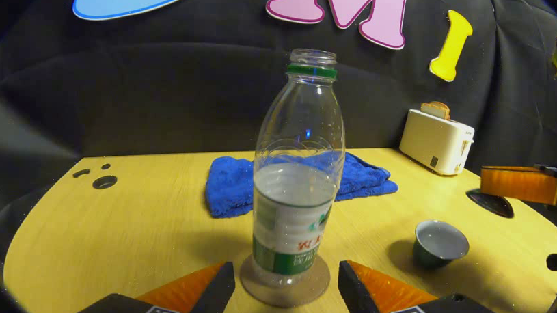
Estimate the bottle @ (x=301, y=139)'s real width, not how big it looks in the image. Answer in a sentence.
The width of the bottle @ (x=301, y=139) is 6.0cm.
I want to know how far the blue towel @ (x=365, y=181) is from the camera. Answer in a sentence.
Relative to the camera, the blue towel @ (x=365, y=181) sits at a depth of 39.2cm.
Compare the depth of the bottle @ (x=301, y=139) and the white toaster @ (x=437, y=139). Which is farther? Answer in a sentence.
From the camera's viewpoint, the farther of the bottle @ (x=301, y=139) and the white toaster @ (x=437, y=139) is the white toaster.
